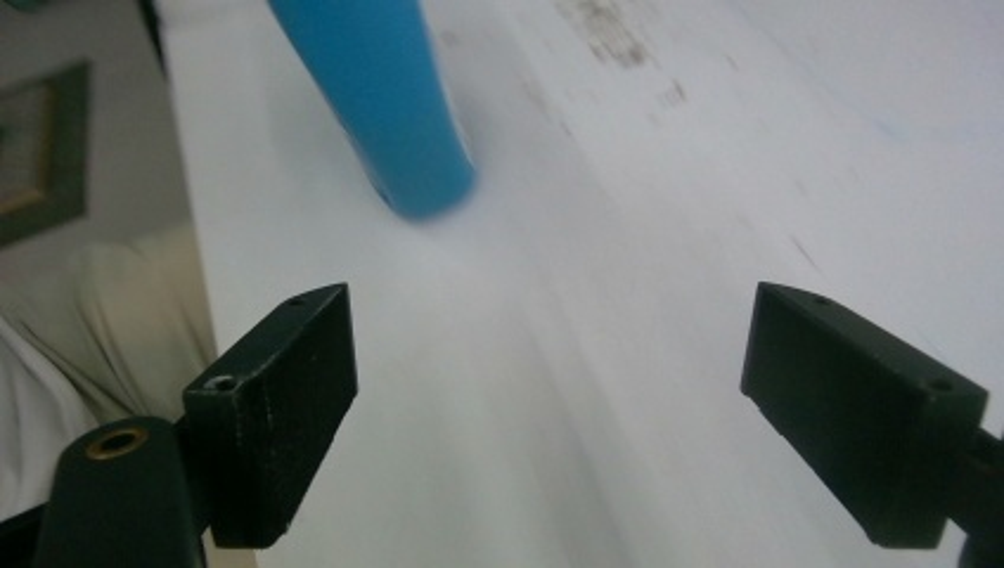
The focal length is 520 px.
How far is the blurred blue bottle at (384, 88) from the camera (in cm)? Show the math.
Physical span ≈ 4.0 cm
Edges: (336, 117), (434, 60)
Apparent span = sqrt((434 - 336)^2 + (117 - 60)^2) = 113 px
Depth = focal length * physical span / apparent span = 520 * 4.0 / 113 = 18.4 cm
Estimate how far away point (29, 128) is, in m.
1.349
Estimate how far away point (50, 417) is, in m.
0.319
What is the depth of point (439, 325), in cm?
21.4
